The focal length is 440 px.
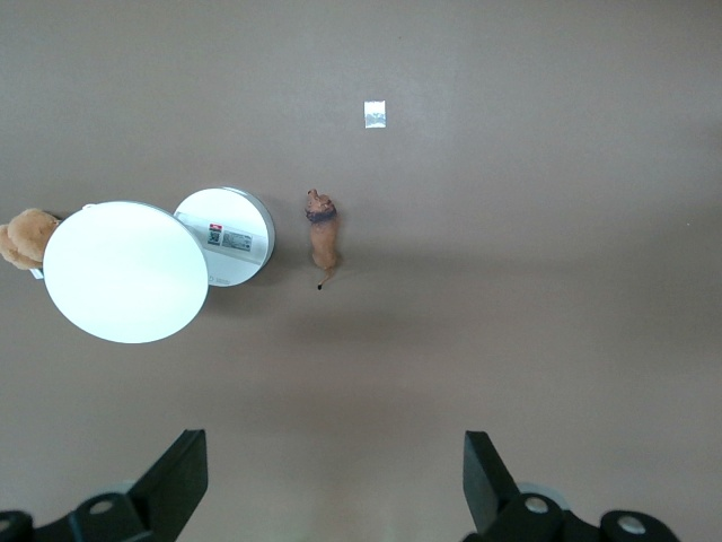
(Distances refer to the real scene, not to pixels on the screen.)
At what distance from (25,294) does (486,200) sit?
609mm

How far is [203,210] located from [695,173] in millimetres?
590

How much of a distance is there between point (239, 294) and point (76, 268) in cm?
24.1

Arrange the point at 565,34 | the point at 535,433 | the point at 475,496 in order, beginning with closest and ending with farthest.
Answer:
1. the point at 475,496
2. the point at 565,34
3. the point at 535,433

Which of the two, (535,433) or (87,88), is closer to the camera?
(87,88)

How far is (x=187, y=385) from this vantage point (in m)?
0.60

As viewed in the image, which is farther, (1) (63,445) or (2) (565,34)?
(1) (63,445)

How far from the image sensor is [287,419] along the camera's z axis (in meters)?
0.61

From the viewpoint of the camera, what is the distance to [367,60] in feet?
1.62

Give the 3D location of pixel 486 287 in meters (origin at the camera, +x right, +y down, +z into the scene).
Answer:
(0.157, 0.015, 0.562)

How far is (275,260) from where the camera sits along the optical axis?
557mm

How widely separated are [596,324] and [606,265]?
8.0cm

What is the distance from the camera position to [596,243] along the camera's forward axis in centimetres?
54.6

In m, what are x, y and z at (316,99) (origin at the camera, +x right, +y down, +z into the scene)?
(-0.056, -0.204, 0.507)

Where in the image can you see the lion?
(323, 230)

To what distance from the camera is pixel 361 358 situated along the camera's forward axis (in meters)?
0.59

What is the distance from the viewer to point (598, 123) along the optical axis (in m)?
0.51

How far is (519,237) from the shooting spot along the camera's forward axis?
545mm
